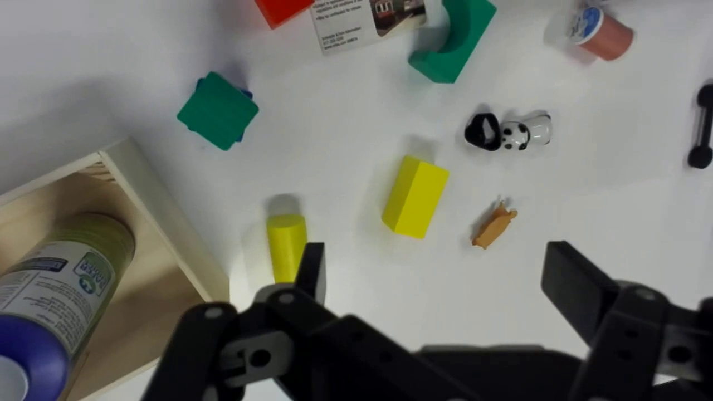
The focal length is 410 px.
- In terms of distance to the camera, which is greater: the spot at (72, 97) or the spot at (440, 281)?
= spot at (440, 281)
- In terms of distance to the camera, which is greater: the spot at (198, 325) or the spot at (124, 301)?
= spot at (124, 301)
- In terms of distance to the camera, which is greater: the spot at (238, 39) or the spot at (586, 27)?
= spot at (586, 27)
- Now find how far the spot at (586, 27) is from the spot at (198, 325). Use millimeters. Number only.
= 363
- i need the depth for the spot at (376, 130)
Use millimeters. Number only.
= 317
- distance from the spot at (376, 130) to the spot at (440, 281), in millimeters? Number only.
= 155
